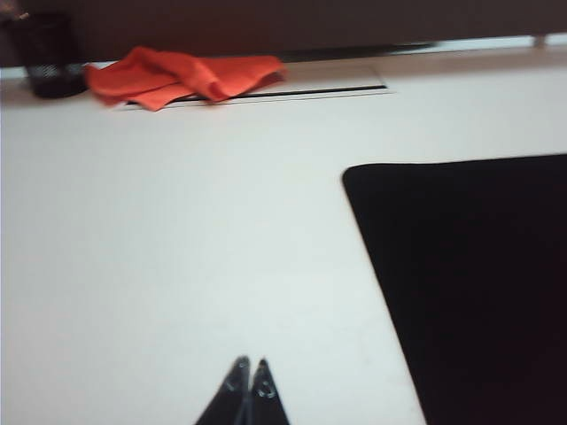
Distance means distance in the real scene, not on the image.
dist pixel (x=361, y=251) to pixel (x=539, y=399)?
15.1 centimetres.
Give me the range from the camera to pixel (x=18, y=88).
63.6 centimetres.
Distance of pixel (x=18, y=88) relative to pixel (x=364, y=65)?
55.8 centimetres.
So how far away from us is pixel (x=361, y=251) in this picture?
33.0 centimetres.
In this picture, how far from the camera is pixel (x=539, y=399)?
22.9 centimetres.
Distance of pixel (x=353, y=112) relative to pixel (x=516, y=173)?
21.3 centimetres.
